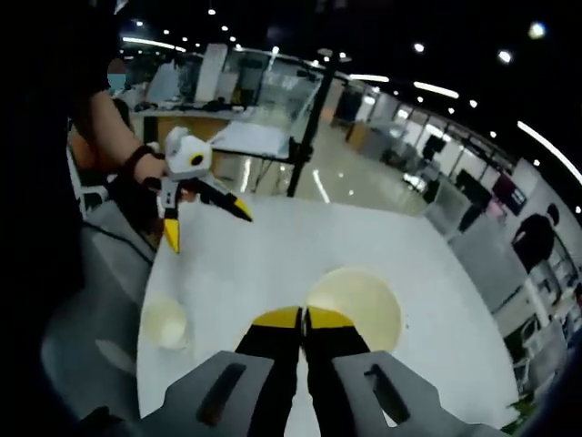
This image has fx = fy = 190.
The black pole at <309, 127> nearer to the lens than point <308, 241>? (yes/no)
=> no
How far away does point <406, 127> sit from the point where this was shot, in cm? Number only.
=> 442
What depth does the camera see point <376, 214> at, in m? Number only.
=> 0.78
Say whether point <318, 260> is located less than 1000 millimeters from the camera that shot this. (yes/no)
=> yes
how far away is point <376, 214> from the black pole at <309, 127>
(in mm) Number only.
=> 449
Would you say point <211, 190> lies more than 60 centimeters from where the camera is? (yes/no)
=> no
